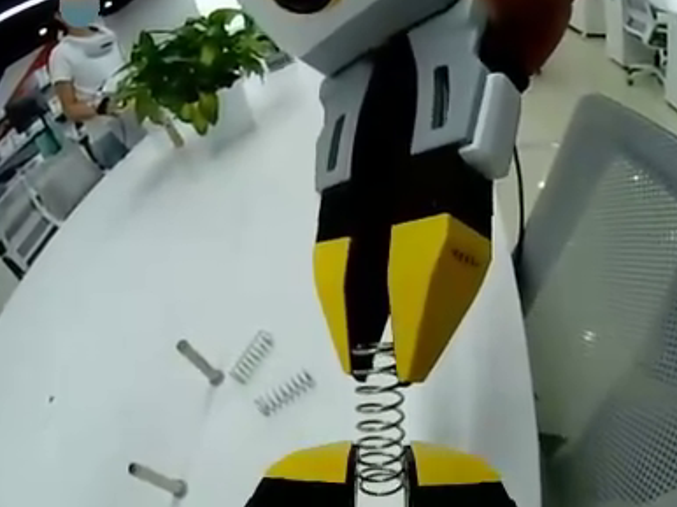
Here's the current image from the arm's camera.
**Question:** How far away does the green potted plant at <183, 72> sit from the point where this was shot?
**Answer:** 567 mm

